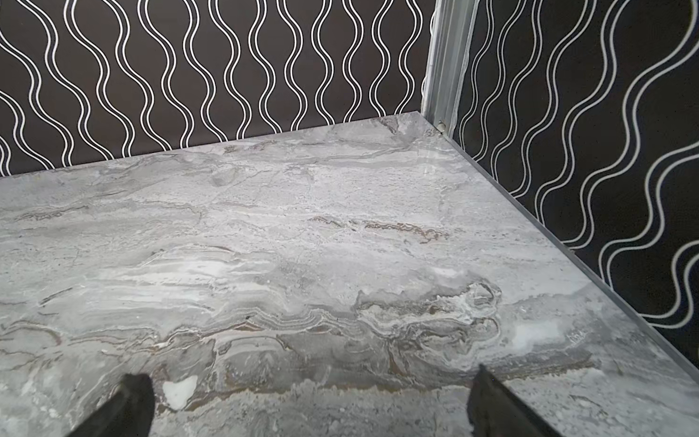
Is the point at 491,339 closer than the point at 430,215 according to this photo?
Yes

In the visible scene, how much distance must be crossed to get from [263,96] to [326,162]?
0.143m

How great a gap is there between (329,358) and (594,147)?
0.276 metres

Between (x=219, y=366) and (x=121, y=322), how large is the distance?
0.291 feet

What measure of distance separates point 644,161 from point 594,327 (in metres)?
0.125

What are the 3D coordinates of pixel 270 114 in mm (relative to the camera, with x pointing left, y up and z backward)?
(116, 140, -446)

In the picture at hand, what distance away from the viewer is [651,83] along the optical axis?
0.799 feet

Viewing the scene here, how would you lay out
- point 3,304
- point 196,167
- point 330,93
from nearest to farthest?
point 3,304 → point 196,167 → point 330,93

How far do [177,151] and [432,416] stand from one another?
400mm

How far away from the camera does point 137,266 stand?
0.850 ft

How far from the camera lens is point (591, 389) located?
198 mm

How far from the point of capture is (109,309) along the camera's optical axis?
8.96 inches

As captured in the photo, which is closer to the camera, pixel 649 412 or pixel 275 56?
pixel 649 412

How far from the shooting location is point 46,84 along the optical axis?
1.164 ft

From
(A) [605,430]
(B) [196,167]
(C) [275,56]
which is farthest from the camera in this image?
(C) [275,56]

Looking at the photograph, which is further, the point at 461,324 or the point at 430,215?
the point at 430,215

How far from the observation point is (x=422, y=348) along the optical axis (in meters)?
0.213

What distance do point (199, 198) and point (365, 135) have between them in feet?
0.732

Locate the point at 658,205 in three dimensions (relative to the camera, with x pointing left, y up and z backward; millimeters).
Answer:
(-222, 9, -254)

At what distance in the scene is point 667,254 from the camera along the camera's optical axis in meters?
0.255

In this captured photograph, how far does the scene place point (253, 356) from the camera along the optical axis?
205 mm

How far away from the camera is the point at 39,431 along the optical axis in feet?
0.555

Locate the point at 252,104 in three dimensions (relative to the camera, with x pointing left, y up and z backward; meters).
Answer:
(0.139, 0.149, -0.432)
